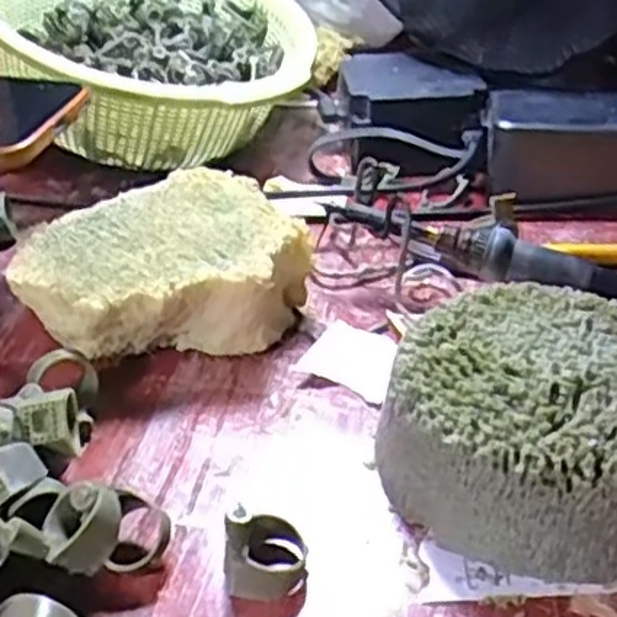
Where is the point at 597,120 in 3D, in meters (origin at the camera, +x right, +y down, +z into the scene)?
(0.146, -0.095, 0.438)

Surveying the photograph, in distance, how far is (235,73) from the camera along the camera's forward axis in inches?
19.75

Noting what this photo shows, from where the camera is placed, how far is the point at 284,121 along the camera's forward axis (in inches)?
23.06

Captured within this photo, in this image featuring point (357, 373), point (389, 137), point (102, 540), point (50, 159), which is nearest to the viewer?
point (102, 540)

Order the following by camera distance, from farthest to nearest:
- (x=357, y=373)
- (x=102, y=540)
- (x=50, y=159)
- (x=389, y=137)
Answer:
(x=50, y=159), (x=389, y=137), (x=357, y=373), (x=102, y=540)

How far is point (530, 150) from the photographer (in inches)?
17.76

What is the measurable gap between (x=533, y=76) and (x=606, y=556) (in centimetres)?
32.5

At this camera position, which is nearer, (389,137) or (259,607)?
(259,607)

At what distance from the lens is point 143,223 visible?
0.376 meters

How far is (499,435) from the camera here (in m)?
0.262

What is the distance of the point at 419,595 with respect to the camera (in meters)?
0.265

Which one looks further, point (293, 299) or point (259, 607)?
point (293, 299)

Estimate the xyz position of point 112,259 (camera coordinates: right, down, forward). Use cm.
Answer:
(-7.9, -2.0, 35.3)

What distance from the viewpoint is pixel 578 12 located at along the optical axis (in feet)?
1.674

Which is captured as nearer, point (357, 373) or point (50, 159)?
point (357, 373)

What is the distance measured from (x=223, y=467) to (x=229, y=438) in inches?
0.63

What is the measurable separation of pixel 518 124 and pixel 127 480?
0.865ft

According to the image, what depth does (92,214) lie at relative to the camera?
388 mm

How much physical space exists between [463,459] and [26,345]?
0.203m

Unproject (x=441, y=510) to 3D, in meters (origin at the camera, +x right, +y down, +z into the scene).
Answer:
(0.042, 0.063, 0.275)

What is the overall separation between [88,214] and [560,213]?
241 mm

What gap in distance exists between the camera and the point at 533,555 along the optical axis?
10.46 inches

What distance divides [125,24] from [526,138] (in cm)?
24.7
